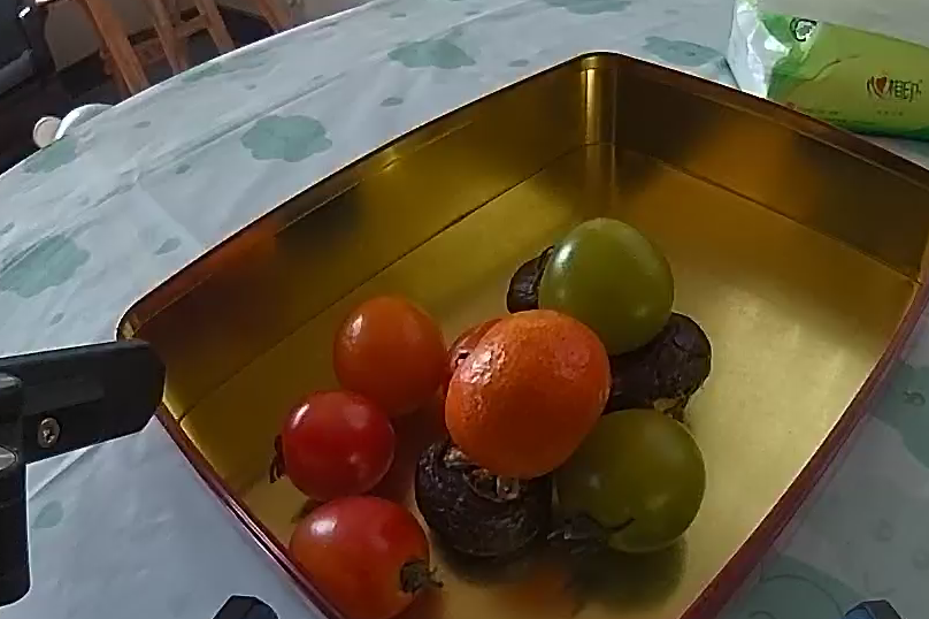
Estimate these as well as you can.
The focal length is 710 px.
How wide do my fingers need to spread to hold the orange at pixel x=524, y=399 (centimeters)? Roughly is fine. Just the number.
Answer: 4
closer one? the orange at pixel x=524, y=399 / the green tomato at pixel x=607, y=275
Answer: orange
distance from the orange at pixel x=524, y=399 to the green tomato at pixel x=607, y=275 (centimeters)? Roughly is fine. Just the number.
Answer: 5
